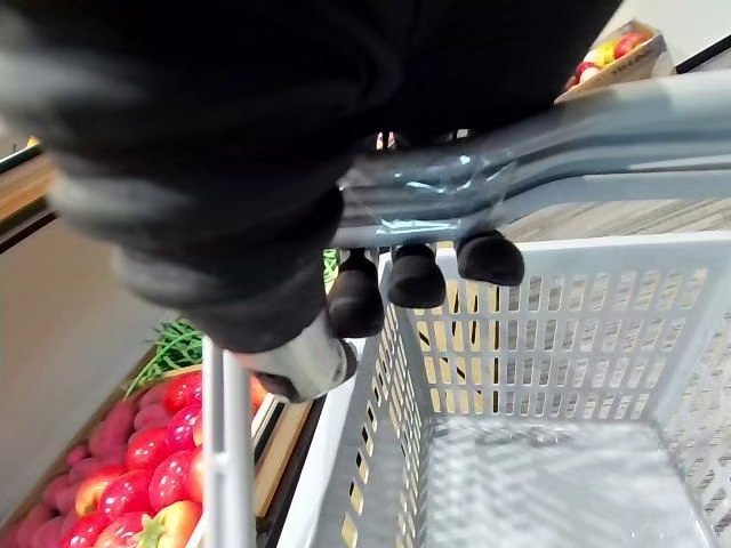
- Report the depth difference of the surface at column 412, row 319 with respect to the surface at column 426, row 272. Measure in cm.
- ~15.9 cm
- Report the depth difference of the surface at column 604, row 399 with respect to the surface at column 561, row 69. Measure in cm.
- ~24.7 cm
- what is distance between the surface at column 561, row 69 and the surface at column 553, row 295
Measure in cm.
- ~23.4 cm
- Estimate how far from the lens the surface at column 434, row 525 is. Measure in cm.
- ~29.4 cm
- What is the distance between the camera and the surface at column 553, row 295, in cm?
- ~26.2 cm
